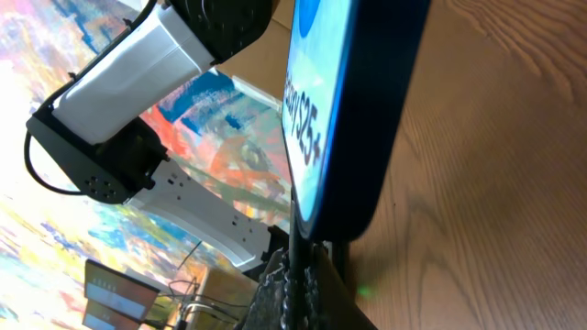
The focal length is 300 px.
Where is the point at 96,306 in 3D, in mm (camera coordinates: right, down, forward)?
(-1001, 739, 1521)

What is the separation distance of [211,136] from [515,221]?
0.892m

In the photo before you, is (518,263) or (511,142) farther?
(511,142)

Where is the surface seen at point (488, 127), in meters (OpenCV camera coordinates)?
(0.254, -0.046, 0.379)

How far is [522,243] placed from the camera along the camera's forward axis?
0.283 m

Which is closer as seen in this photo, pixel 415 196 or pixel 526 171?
pixel 526 171

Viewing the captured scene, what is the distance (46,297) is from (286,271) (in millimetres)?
2336

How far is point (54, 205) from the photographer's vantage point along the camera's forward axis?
1.275m

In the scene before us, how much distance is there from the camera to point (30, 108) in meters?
1.004

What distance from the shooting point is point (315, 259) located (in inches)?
3.31

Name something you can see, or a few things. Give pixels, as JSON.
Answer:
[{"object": "cable", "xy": [298, 266]}]

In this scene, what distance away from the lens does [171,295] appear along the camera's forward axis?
62.38 inches

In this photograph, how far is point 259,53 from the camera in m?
0.822

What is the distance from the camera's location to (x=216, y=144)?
1.039 meters

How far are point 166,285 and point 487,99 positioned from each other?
1659mm

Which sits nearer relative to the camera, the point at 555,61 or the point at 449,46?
the point at 555,61

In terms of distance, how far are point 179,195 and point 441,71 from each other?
483 millimetres

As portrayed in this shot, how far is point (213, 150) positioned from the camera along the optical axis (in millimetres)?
1056
